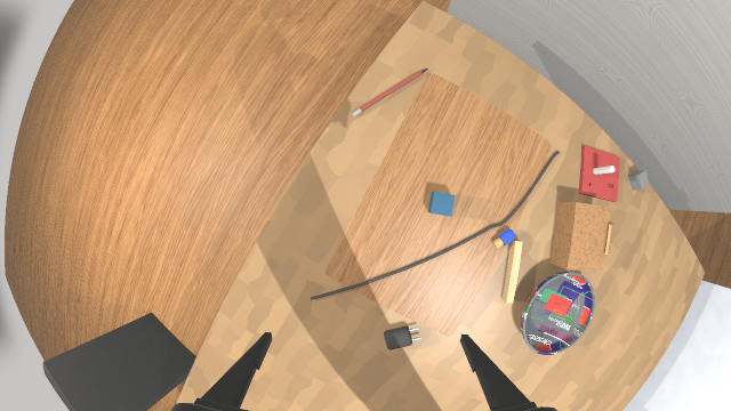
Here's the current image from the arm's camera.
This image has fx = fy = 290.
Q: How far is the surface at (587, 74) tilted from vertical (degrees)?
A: ~0°
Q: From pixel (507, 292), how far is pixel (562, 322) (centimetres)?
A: ~15 cm
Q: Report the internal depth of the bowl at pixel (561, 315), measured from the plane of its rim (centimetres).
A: ~4 cm
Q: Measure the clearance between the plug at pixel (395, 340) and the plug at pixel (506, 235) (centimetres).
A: ~18 cm
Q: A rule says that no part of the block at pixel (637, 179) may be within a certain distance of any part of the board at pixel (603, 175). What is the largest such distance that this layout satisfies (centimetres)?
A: ~4 cm
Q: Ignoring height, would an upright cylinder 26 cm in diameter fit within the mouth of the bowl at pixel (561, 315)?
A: No
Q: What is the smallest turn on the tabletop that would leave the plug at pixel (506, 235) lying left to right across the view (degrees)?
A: ~33°
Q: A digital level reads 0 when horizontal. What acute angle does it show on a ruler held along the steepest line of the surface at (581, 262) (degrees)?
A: ~0°
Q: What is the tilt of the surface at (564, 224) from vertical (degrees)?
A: ~0°
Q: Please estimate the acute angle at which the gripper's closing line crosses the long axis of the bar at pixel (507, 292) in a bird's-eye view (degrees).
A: ~87°
